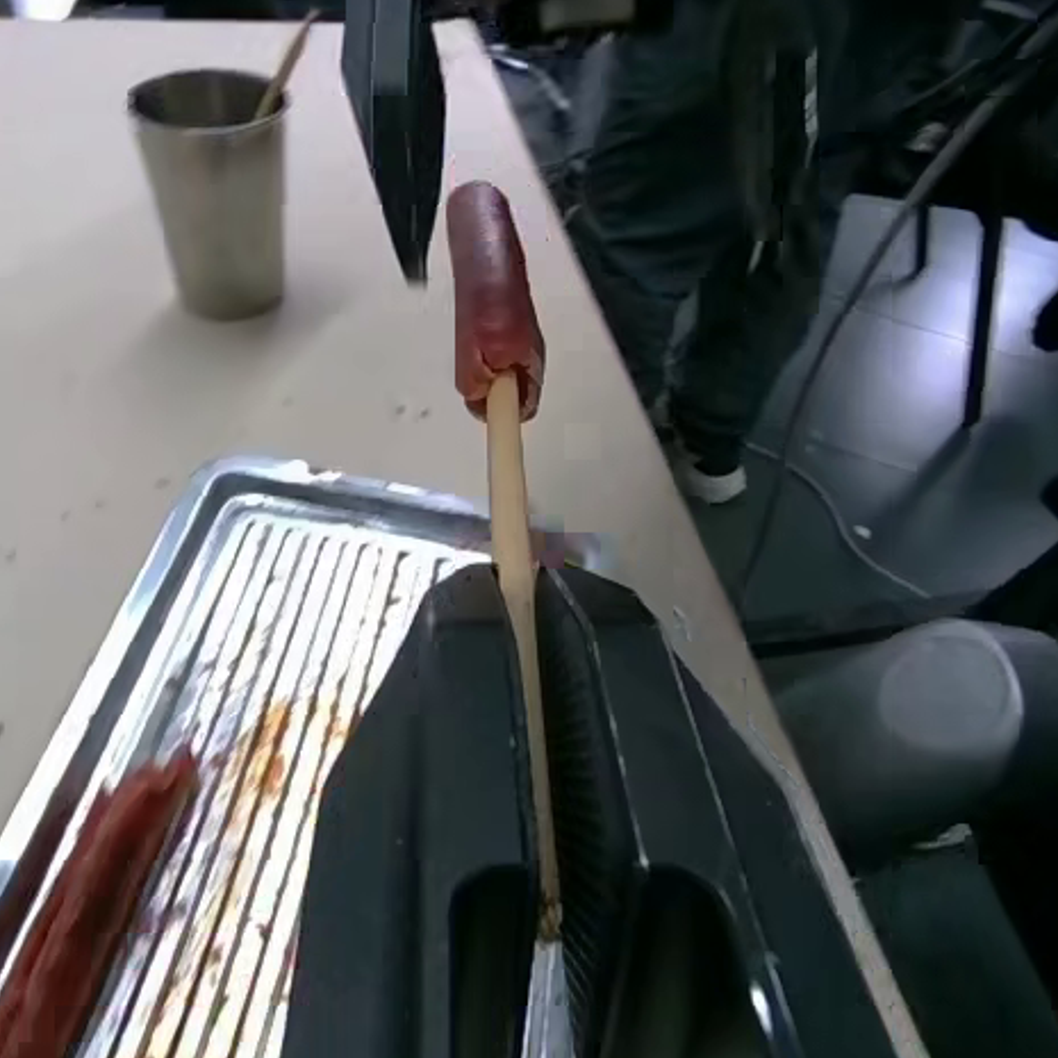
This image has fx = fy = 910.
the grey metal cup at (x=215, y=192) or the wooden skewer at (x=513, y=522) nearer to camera the wooden skewer
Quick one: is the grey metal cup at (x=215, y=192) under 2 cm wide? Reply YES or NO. NO
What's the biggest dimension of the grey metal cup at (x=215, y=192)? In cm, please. 9.9 cm
